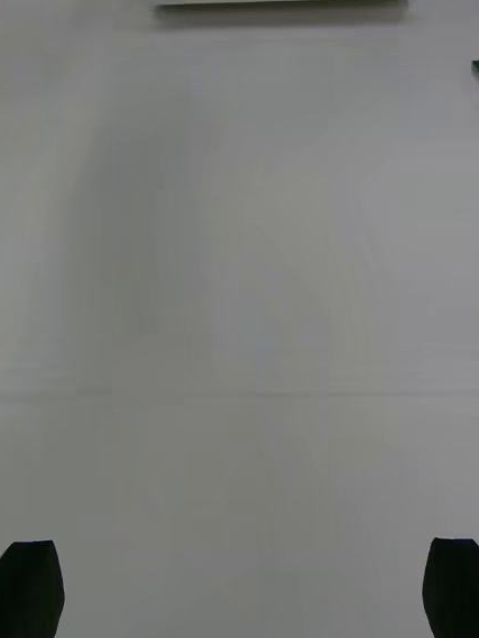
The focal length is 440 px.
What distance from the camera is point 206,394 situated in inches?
13.16

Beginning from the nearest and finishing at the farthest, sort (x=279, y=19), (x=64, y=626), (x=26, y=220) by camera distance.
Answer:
1. (x=64, y=626)
2. (x=26, y=220)
3. (x=279, y=19)

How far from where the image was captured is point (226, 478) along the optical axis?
1.007 ft

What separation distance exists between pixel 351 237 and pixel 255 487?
0.225 meters

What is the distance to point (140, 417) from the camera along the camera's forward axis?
328mm

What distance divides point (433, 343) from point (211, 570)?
0.759ft

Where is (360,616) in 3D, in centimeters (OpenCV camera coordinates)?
(7.6, 18.6, 26.7)

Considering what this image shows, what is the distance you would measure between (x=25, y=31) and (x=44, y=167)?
0.233 meters

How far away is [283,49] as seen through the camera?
1.651 ft

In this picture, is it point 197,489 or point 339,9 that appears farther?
point 339,9

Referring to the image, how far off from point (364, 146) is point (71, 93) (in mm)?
323

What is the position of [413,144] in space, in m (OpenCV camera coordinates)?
(0.168, -0.169, 0.433)

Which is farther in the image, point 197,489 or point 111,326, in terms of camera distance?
point 111,326

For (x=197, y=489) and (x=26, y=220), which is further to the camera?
(x=26, y=220)

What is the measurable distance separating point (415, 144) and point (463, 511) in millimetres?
331

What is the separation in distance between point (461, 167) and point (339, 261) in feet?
0.520

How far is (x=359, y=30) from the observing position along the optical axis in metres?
0.511

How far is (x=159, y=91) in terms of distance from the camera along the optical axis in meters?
0.485

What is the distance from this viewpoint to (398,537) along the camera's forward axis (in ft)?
0.936

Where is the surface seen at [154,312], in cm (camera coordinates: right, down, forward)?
(-7.1, -0.5, 36.7)

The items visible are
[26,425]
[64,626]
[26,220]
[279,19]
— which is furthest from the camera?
[279,19]

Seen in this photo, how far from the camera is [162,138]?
0.454 metres

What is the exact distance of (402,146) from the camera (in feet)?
1.419
